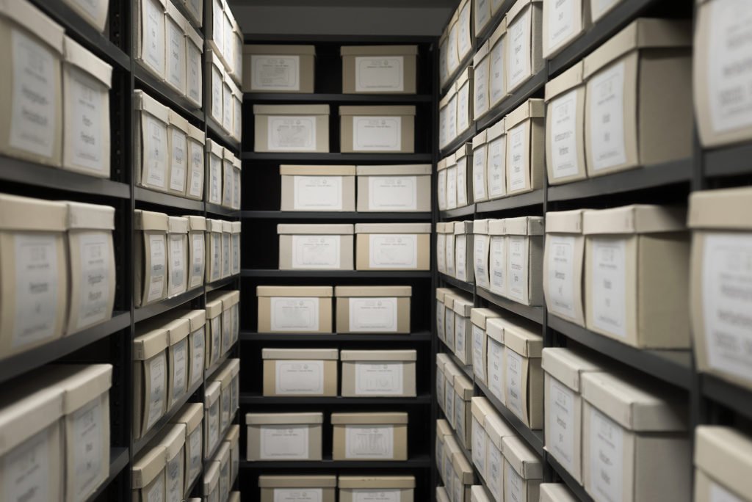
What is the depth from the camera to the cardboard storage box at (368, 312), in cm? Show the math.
Edges: (335, 309), (410, 309)
Real size across the view: about 38.2 cm
Apparent size = 410 - 335 = 75 px
Focal length: about 620 px
Distance = focal length * real size / apparent size = 620 * 38.2 / 75 = 315.8 cm
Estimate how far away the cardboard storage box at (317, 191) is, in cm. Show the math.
Edges: (280, 188), (355, 188)
Real size across the view: about 37.8 cm
Apparent size = 355 - 280 = 75 px
Distance = focal length * real size / apparent size = 620 * 37.8 / 75 = 312.5 cm
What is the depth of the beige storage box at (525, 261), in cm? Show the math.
Edges: (526, 216), (525, 305)
Real size across the view: about 22.3 cm
Apparent size = sqrt((526 - 525)^2 + (305 - 216)^2) = 89 px
Distance = focal length * real size / apparent size = 620 * 22.3 / 89 = 155.3 cm
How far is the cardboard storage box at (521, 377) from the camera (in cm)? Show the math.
Edges: (526, 328), (526, 426)
Real size across the view: about 24.4 cm
Apparent size = 426 - 328 = 98 px
Distance = focal length * real size / apparent size = 620 * 24.4 / 98 = 154.4 cm
